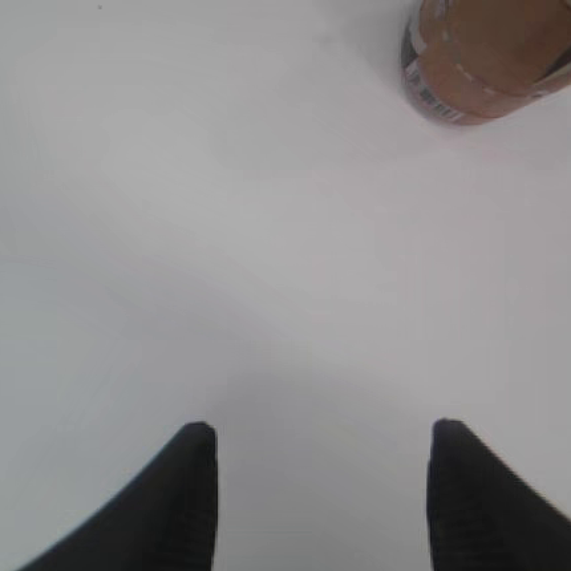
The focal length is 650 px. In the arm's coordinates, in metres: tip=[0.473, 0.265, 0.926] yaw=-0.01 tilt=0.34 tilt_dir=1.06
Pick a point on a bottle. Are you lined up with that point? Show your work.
Bottle: at (478, 59)
Spot straight below the gripper: (256, 348)
Offset right in the image ≈ 0.066 m
Offset up in the image ≈ 0.103 m
Image right, in the arm's axes = (cos(yaw), sin(yaw)) = (cos(-0.01), sin(-0.01)) = (1.000, -0.010)
Image up, in the arm's axes = (-sin(yaw), cos(yaw)) = (0.010, 1.000)
Move = offset right × image right + offset up × image up = 0.066 × (1.000, -0.010) + 0.103 × (0.010, 1.000) = (0.067, 0.102) m
New position = tip + move = (0.473, 0.265) + (0.067, 0.102) = (0.540, 0.367) m
Distance to move = √(0.067² + 0.102²) = 0.122 m
Lined up (within 0.02 m)? 0.122 ≥ 0.02, so no
